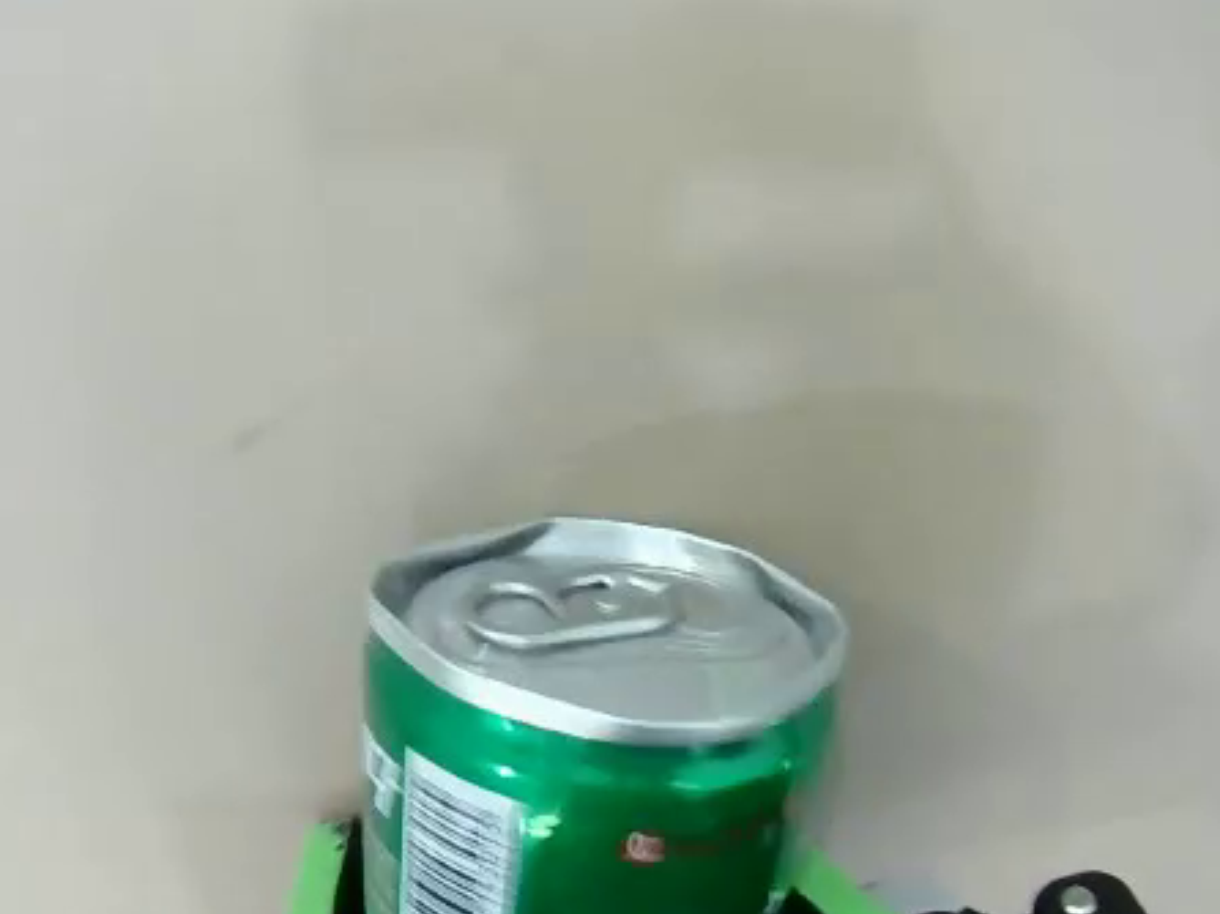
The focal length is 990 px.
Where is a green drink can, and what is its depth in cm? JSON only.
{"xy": [600, 696], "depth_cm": 8.7}
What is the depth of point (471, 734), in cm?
8.7
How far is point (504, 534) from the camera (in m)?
0.131
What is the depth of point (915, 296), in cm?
11.7
